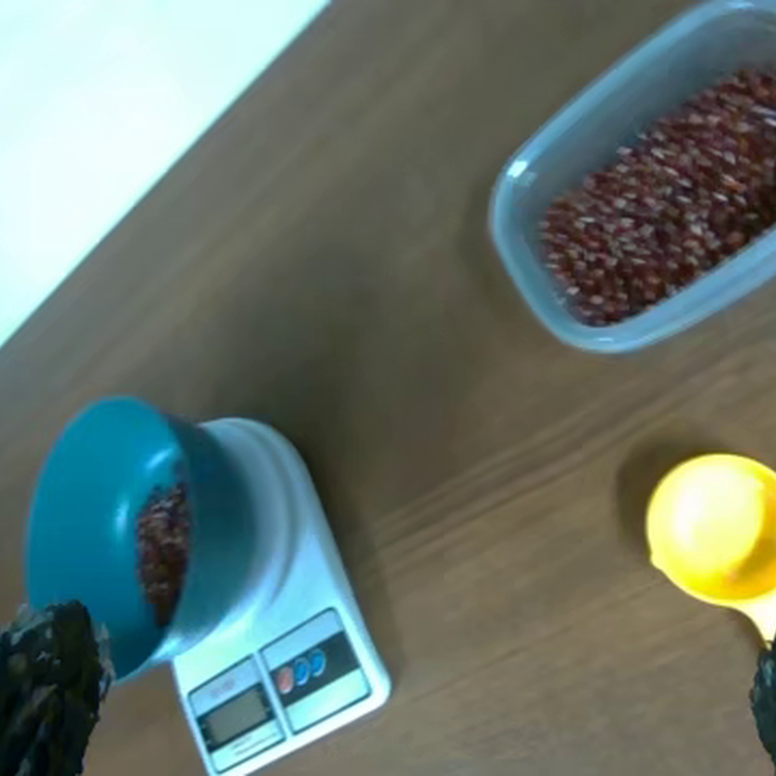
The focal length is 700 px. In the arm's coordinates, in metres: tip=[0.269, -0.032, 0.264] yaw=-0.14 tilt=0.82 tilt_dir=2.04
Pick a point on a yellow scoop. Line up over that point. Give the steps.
Yellow scoop: pixel (725, 518)
Going straight down, the gripper lands at: (741, 575)
Offset right in the image ≈ -0.005 m
Offset up in the image ≈ 0.024 m
Image right, in the arm's axes = (cos(yaw), sin(yaw)) = (cos(-0.14), sin(-0.14)) = (0.990, -0.140)
Image up, in the arm's axes = (-sin(yaw), cos(yaw)) = (0.140, 0.990)
Move = offset right · image right + offset up · image up = -0.005 · (0.990, -0.140) + 0.024 · (0.140, 0.990) = (-0.002, 0.024) m
New position = tip + move = (0.269, -0.032) + (-0.002, 0.024) = (0.267, -0.008) m
Length of the move = √((-0.002)² + 0.024²) = 0.024 m
Lined up already (within 0.02 m)? 0.024 ≥ 0.02, so no
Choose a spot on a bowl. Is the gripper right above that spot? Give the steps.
Bowl: pixel (738, 33)
Going straight down, the gripper lands at: (741, 575)
Offset right in the image ≈ 0.025 m
Offset up in the image ≈ 0.234 m
Image right, in the arm's axes = (cos(yaw), sin(yaw)) = (cos(-0.14), sin(-0.14)) = (0.990, -0.140)
Image up, in the arm's axes = (-sin(yaw), cos(yaw)) = (0.140, 0.990)
Move = offset right · image right + offset up · image up = 0.025 · (0.990, -0.140) + 0.234 · (0.140, 0.990) = (0.058, 0.228) m
New position = tip + move = (0.269, -0.032) + (0.058, 0.228) = (0.327, 0.196) m
Length of the move = √(0.058² + 0.228²) = 0.235 m
Lined up (within 0.02 m)? 0.235 ≥ 0.02, so no
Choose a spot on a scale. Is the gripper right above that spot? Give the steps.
Scale: pixel (283, 677)
Going straight down, the gripper lands at: (741, 575)
Offset right in the image ≈ -0.267 m
Offset up in the image ≈ -0.070 m
Image right, in the arm's axes = (cos(yaw), sin(yaw)) = (cos(-0.14), sin(-0.14)) = (0.990, -0.140)
Image up, in the arm's axes = (-sin(yaw), cos(yaw)) = (0.140, 0.990)
Move = offset right · image right + offset up · image up = -0.267 · (0.990, -0.140) + (-0.070) · (0.140, 0.990) = (-0.274, -0.032) m
New position = tip + move = (0.269, -0.032) + (-0.274, -0.032) = (-0.005, -0.064) m
Length of the move = √((-0.274)² + (-0.032)²) = 0.276 m
Lined up (within 0.02 m)? 0.276 ≥ 0.02, so no
